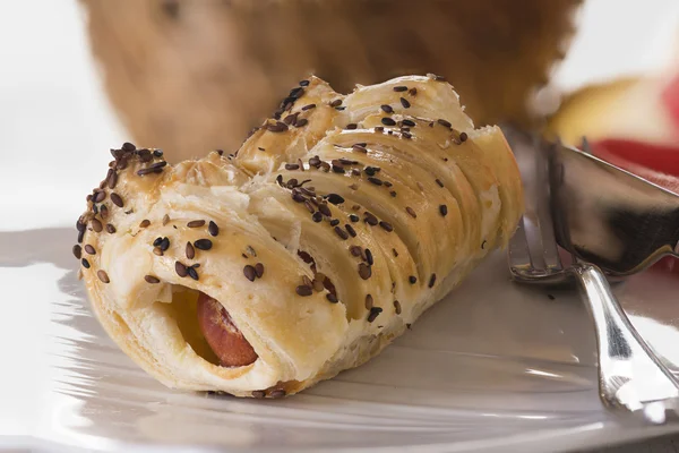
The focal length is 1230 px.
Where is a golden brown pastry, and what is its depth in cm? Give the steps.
Position in the image: (298, 236)
Edges: (97, 310), (512, 154)
Span in the image = sqrt((512 - 97)**2 + (310 - 154)**2) = 443 px
True span ~ 9.2 cm
Distance = focal length * true span / span in the image = 1230 * 9.2 / 443 = 25.5 cm
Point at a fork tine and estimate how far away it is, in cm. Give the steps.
Position in the image: (546, 213)
Edges: (536, 146), (551, 270)
Span in the image = sqrt((551 - 536)**2 + (270 - 146)**2) = 125 px
True span ~ 3.2 cm
Distance = focal length * true span / span in the image = 1230 * 3.2 / 125 = 31.5 cm
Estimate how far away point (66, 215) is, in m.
0.348
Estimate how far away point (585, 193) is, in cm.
31.8
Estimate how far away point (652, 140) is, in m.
0.375
